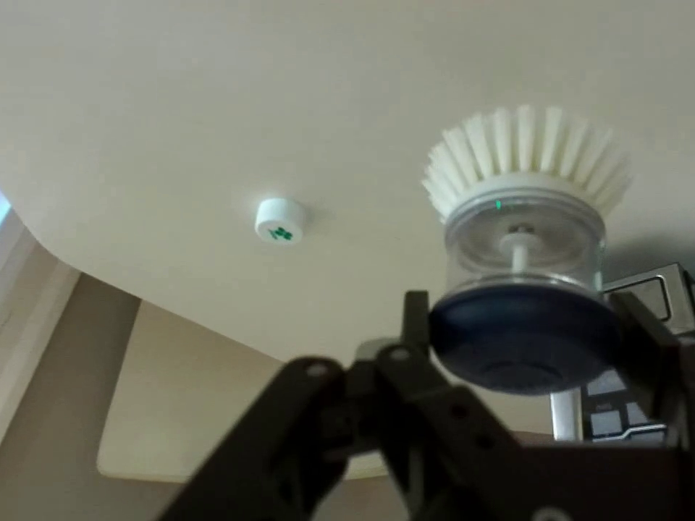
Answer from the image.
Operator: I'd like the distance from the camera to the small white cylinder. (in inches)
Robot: 12.5 inches.
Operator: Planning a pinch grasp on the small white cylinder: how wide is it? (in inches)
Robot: 1.2 inches.
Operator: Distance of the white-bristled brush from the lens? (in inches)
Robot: 6.4 inches.
